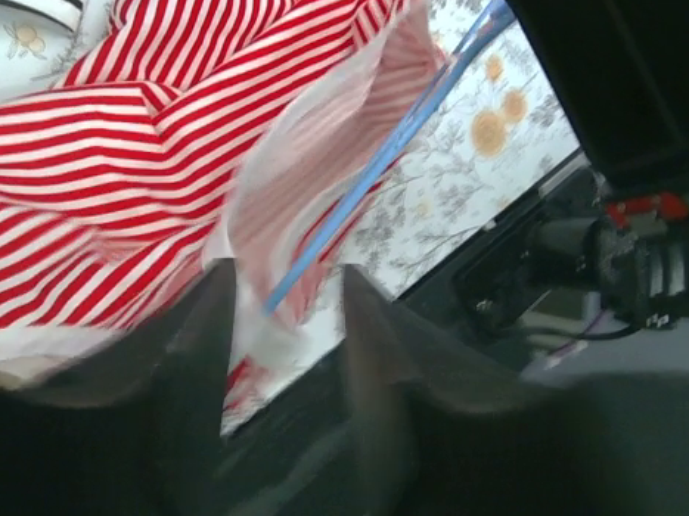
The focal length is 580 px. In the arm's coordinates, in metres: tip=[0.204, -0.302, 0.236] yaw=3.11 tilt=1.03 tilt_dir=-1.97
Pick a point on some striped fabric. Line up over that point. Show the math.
Striped fabric: pixel (78, 199)
Going straight down, the gripper lands at: (126, 255)
Gap right in the image ≈ -0.024 m
Gap up in the image ≈ 0.026 m
Image right, in the arm's axes = (cos(yaw), sin(yaw)) = (cos(3.11), sin(3.11)) = (-1.000, 0.032)
Image up, in the arm's axes = (-sin(yaw), cos(yaw)) = (-0.032, -1.000)
Move = gap right × image right + gap up × image up = -0.024 × (-1.000, 0.032) + 0.026 × (-0.032, -1.000) = (0.023, -0.027) m
New position = tip + move = (0.204, -0.302) + (0.023, -0.027) = (0.227, -0.329) m
Length of the move = √(0.023² + (-0.027)²) = 0.035 m
Lined up before moving (within 0.02 m)? 0.035 ≥ 0.02, so no
